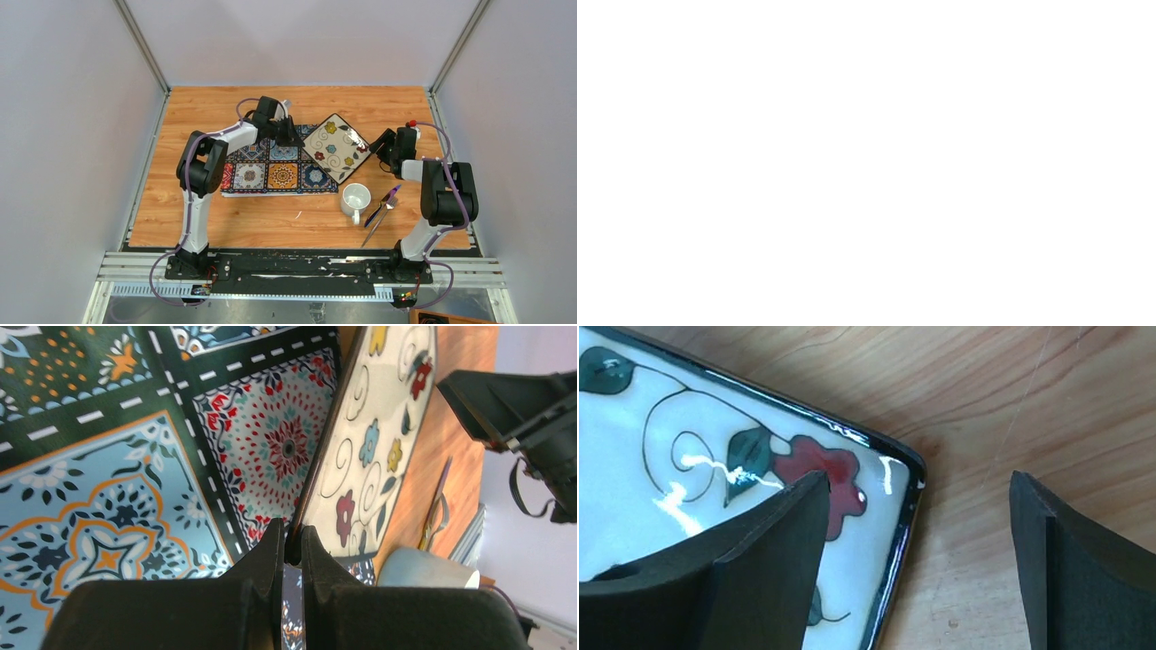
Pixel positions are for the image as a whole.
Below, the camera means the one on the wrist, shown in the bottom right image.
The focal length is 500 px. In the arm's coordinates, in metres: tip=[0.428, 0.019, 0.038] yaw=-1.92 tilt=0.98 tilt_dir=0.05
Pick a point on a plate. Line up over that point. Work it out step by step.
Plate: at (628, 434)
Going straight down, the gripper lands at: (947, 478)
Gap right in the image: about -0.112 m
Gap up in the image: about 0.015 m
Image right, in the arm's axes = (cos(yaw), sin(yaw)) = (cos(-1.92), sin(-1.92)) = (-0.342, -0.940)
Image up, in the arm's axes = (-sin(yaw), cos(yaw)) = (0.940, -0.342)
Move = gap right * image right + gap up * image up = -0.112 * (-0.342, -0.940) + 0.015 * (0.940, -0.342) = (0.052, 0.100) m
Target = tip + move = (0.428, 0.019) + (0.052, 0.100) = (0.480, 0.119) m
Length of the move = sqrt(0.052^2 + 0.100^2) = 0.113 m
Lined up already (within 0.02 m)? 0.113 >= 0.02, so no
